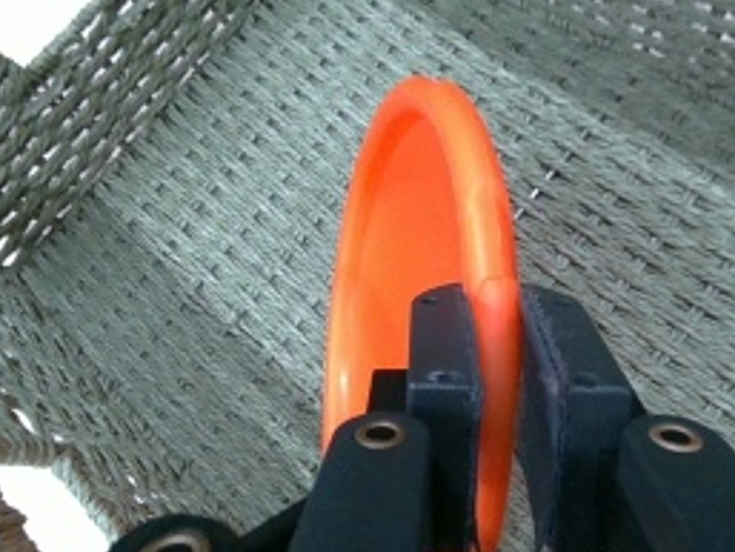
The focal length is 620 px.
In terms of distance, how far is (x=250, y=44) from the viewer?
32.7cm

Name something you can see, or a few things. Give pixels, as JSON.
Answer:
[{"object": "round orange plastic plate", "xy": [418, 253]}]

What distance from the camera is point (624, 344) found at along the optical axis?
22.0cm

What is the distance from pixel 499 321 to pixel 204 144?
0.259m

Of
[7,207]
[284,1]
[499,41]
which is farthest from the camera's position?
[284,1]

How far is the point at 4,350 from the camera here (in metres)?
0.248

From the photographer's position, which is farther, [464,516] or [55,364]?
[55,364]

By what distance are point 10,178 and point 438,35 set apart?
8.11 inches

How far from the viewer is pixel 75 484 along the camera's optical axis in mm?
200

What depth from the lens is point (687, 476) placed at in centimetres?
5.9

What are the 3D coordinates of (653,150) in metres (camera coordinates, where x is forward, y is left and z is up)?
(0.238, -0.114, 0.050)

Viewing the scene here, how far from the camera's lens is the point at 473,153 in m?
0.113

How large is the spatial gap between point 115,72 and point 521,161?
19.1 cm

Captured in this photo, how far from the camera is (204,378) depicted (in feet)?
0.907

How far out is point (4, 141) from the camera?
0.935ft

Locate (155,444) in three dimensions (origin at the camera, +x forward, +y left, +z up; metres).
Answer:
(0.265, 0.087, -0.070)

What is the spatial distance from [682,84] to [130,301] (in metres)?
0.261

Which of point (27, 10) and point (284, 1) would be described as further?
point (27, 10)
